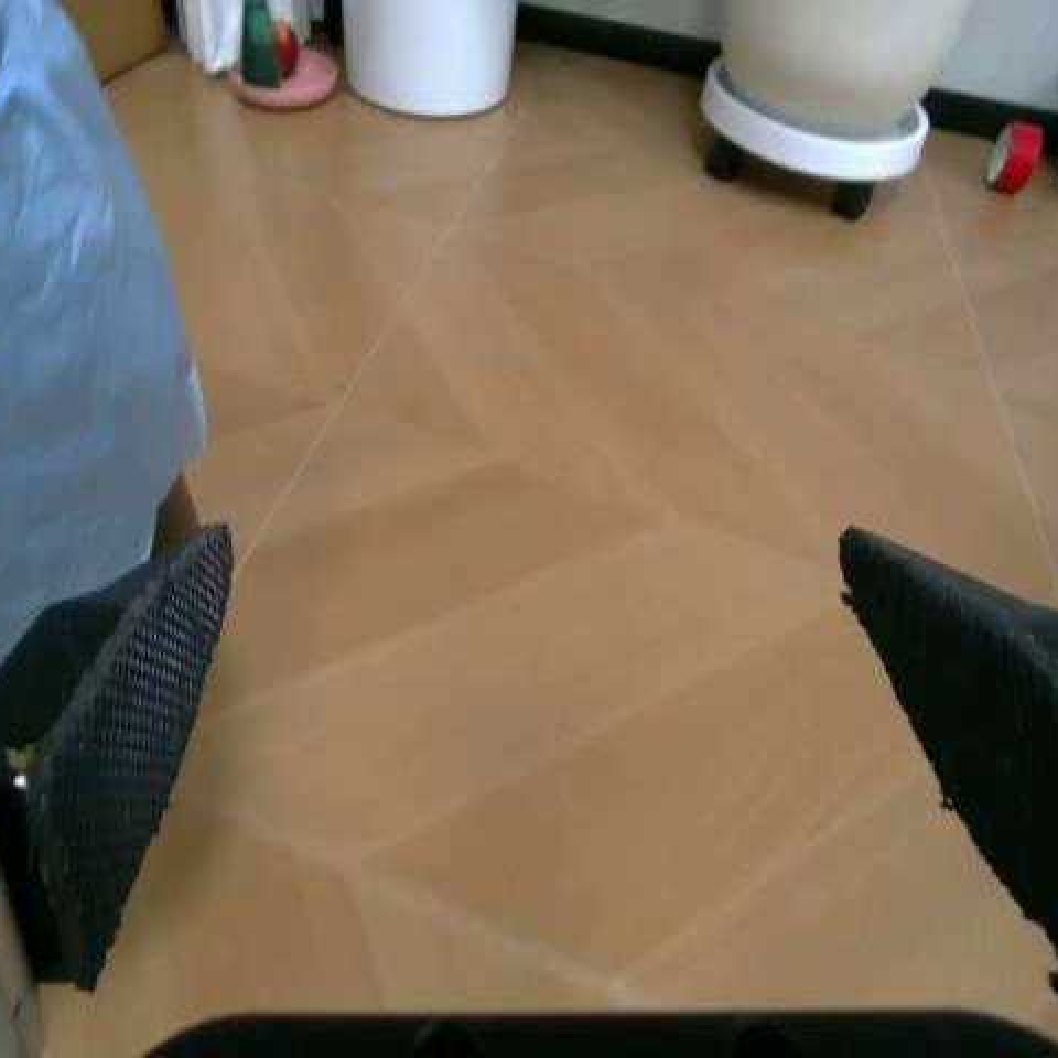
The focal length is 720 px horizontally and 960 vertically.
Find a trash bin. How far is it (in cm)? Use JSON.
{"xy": [430, 60], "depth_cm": 134.3}
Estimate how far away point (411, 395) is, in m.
0.877
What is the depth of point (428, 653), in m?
0.651
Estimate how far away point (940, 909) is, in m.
0.542
